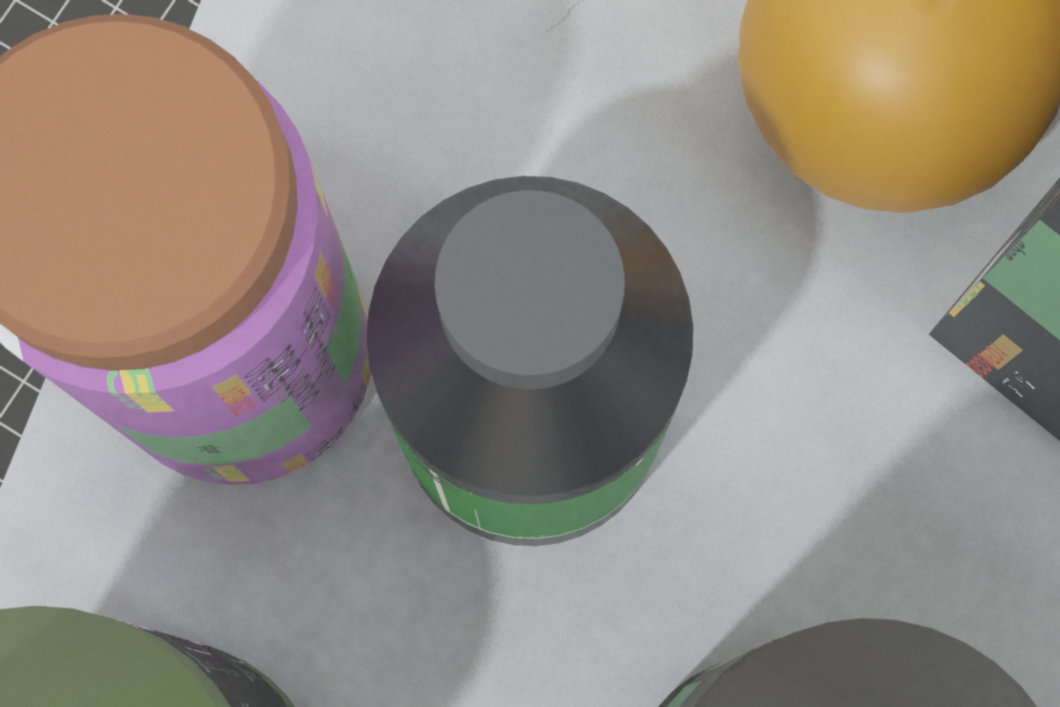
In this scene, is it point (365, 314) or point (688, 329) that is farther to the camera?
point (365, 314)

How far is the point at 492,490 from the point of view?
34.5 centimetres

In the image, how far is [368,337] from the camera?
0.350m

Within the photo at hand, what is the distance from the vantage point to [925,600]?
433mm

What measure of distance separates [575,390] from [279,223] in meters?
0.058

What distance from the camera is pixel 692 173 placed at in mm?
452

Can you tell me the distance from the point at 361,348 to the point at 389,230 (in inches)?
1.83

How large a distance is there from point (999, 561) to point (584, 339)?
164mm

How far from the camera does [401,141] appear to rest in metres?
0.453

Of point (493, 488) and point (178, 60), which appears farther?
point (493, 488)

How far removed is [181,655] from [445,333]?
0.069 meters

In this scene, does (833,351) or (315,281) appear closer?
(315,281)

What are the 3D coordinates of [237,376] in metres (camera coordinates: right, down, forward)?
(-0.049, 0.004, 0.329)

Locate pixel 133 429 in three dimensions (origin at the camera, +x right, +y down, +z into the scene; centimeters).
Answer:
(-7.3, 1.4, 36.1)

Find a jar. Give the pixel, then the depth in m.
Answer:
(174, 250), 0.302 m

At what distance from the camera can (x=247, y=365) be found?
32.7 centimetres

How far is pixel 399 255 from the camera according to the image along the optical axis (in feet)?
1.148

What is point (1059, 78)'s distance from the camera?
406mm
